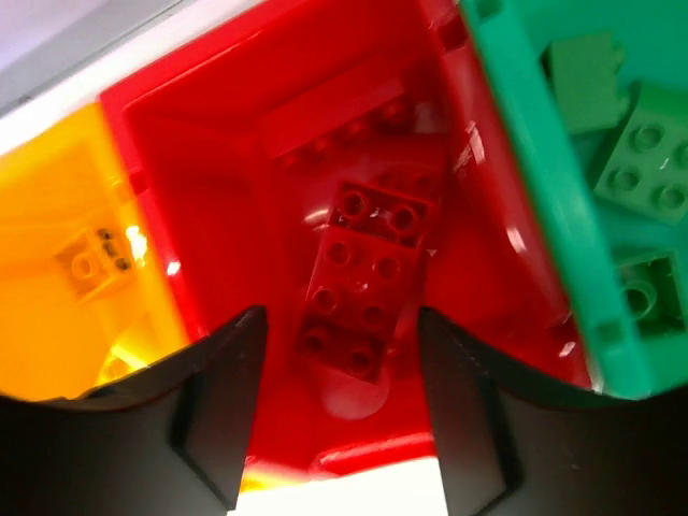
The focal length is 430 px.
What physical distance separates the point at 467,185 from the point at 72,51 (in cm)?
24.3

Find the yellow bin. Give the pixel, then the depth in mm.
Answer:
[43, 323], 215 mm

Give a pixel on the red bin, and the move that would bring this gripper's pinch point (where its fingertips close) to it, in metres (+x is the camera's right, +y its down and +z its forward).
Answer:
[215,140], offset (-0.054, -0.071, 0.034)

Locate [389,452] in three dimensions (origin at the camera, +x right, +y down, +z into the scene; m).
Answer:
(0.020, 0.080, 0.173)

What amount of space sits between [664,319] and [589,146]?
0.070 metres

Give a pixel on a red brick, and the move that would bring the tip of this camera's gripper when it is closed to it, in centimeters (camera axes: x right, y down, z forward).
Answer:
[360,290], offset (0.8, -0.7, 2.0)

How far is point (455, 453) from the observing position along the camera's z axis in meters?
0.100

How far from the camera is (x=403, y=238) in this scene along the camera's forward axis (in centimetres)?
16.8

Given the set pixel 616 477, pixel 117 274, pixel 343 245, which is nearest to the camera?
pixel 616 477

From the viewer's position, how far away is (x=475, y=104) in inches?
4.56

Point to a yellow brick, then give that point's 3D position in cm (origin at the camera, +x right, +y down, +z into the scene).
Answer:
(97, 258), at (-13.2, 0.1, 22.9)

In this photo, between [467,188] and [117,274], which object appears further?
[117,274]

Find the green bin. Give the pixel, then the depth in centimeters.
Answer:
(538,183), 10.7 centimeters

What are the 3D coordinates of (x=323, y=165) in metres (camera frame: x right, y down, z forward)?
(-0.008, -0.043, 0.202)

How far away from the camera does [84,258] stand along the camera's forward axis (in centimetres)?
23.2

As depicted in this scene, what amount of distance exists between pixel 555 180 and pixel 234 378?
0.316ft

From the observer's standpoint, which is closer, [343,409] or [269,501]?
[343,409]

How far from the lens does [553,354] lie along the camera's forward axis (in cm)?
15.4

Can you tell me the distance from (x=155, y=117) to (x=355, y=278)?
96 mm

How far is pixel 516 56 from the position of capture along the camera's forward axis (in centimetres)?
10.6

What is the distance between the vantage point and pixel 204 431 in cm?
8.8

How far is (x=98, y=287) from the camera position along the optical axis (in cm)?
23.3
